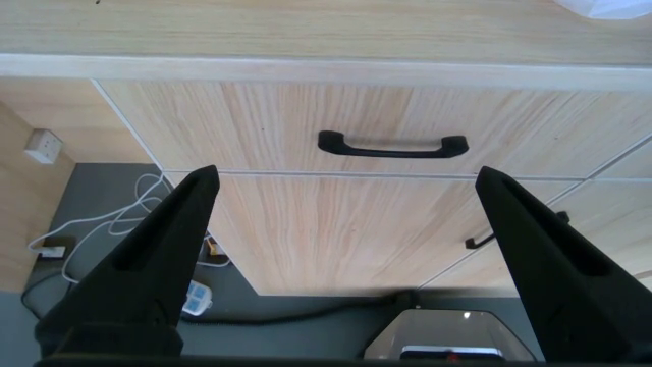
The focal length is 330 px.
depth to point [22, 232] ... 95.7 centimetres
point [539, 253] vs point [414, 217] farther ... point [414, 217]
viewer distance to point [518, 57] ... 22.6 centimetres
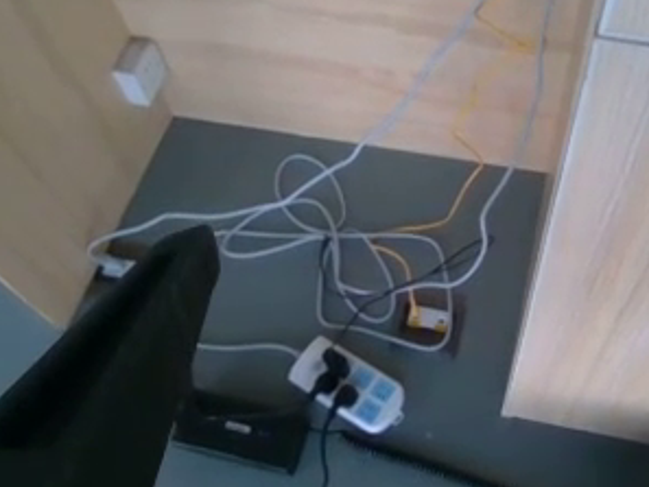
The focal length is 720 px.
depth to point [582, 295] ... 64.7 centimetres
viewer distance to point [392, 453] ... 102.1 centimetres
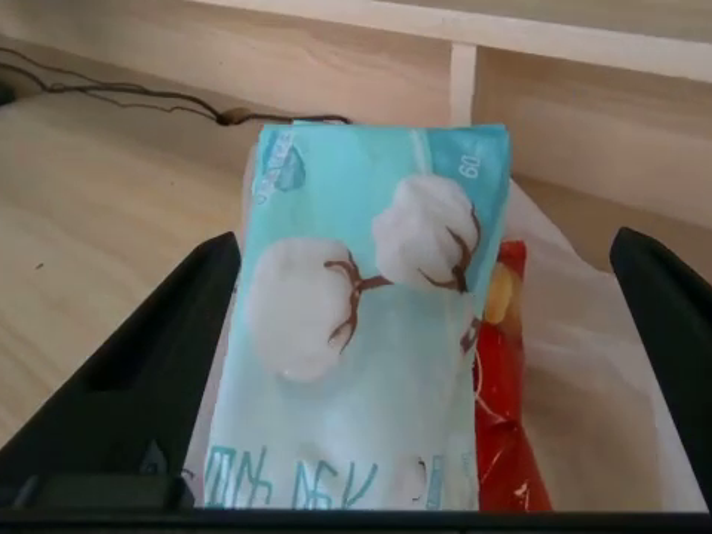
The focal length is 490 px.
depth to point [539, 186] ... 44.7 centimetres
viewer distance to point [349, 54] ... 50.8 centimetres
